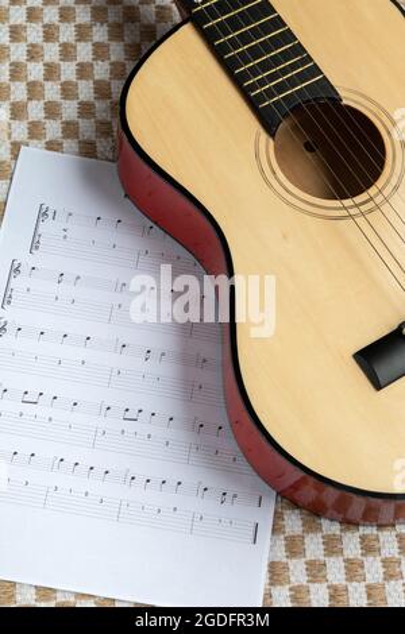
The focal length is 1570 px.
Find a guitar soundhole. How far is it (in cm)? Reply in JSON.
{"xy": [330, 150], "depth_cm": 102.8}
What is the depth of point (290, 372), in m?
0.93
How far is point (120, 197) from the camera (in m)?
1.07
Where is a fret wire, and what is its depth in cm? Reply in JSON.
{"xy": [282, 78], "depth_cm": 99.5}
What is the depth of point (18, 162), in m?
1.07
